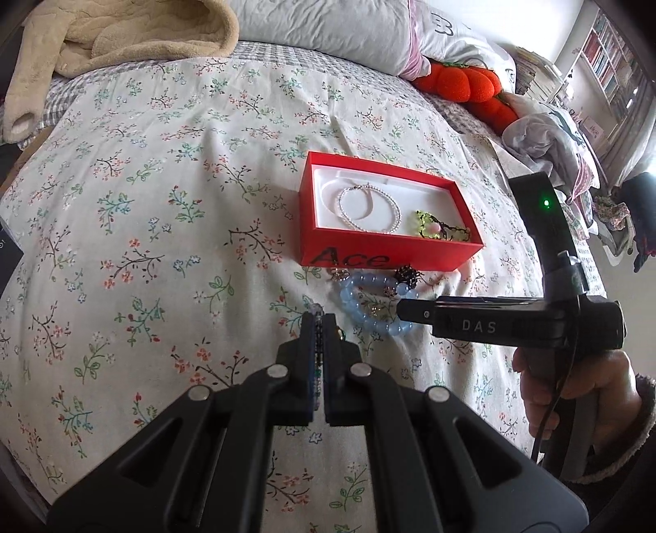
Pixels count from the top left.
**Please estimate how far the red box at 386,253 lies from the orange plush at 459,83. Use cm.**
79.6 centimetres.

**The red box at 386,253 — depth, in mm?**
216 millimetres.

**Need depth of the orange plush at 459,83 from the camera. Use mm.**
586 millimetres.

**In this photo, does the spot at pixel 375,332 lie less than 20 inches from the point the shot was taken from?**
Yes.

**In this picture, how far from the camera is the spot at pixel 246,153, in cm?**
27.9 centimetres.

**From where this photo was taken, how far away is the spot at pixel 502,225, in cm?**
36.8 centimetres.

